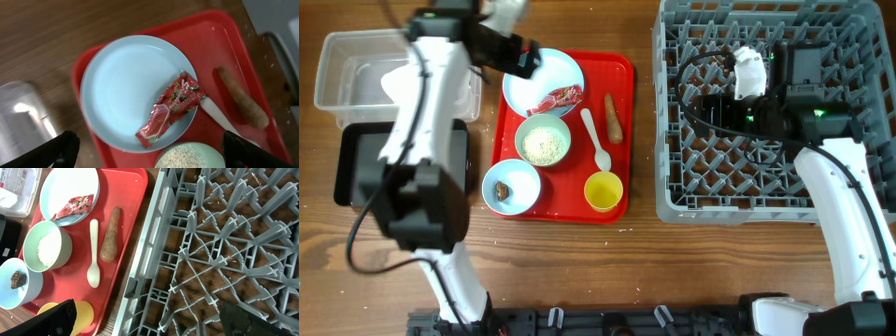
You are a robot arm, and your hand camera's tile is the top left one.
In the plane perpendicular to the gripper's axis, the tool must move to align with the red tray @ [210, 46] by 0.12 meters right and 0.01 meters up.
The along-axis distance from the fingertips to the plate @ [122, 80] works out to 0.16 meters.
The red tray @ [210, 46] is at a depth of 0.28 meters.
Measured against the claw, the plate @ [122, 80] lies left.
